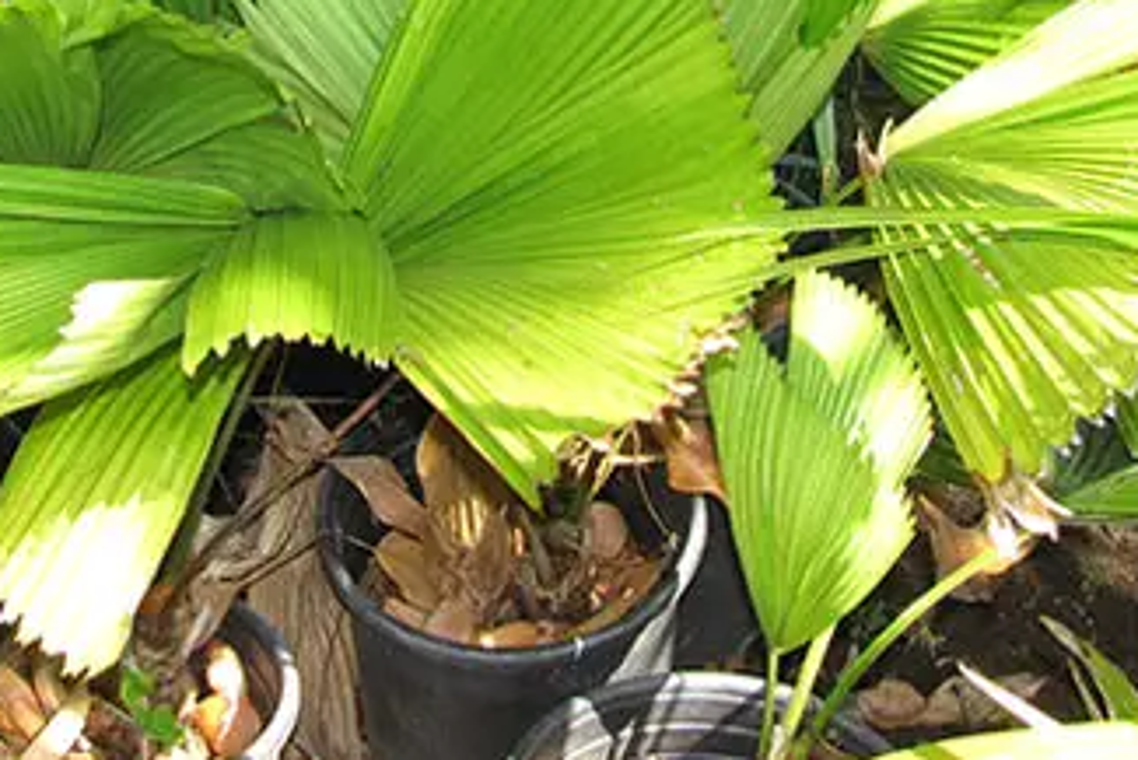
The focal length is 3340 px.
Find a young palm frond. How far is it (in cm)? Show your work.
Position in the image: (817, 460)
Opposite edges: (803, 646), (831, 278)
Apparent size = sqrt((831 - 803)**2 + (646 - 278)**2) = 369 px
Physical size ~ 24.0 cm
Depth = focal length * physical size / apparent size = 3340 * 24.0 / 369 = 217.2 cm
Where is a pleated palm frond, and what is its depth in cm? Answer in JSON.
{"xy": [432, 229], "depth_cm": 211.1}
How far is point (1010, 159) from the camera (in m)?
2.09
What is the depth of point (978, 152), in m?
2.11
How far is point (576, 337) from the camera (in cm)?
196.0
